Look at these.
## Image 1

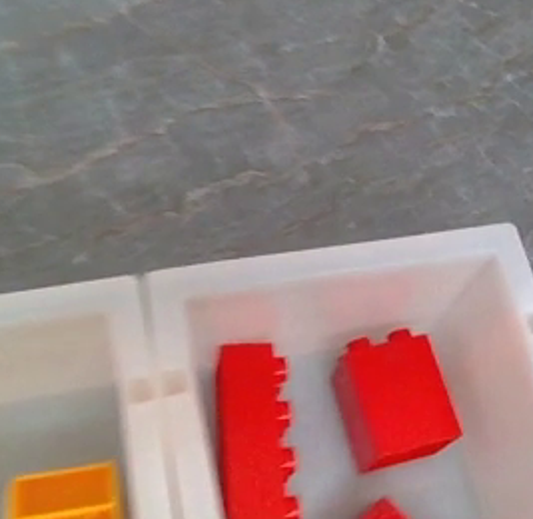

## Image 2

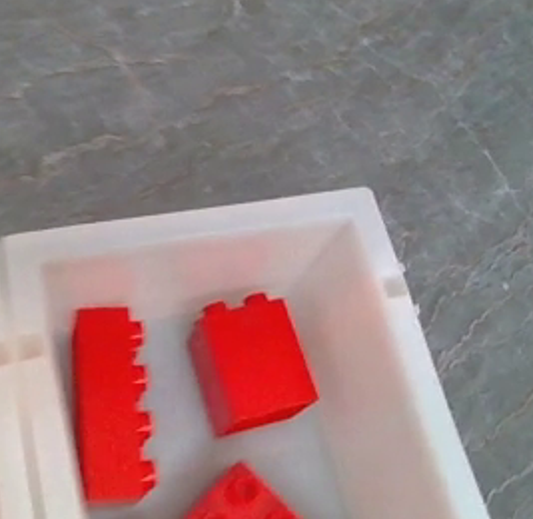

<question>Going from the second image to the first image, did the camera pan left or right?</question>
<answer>left</answer>
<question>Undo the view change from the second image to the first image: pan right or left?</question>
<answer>right</answer>
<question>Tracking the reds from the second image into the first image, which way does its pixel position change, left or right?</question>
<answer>right</answer>
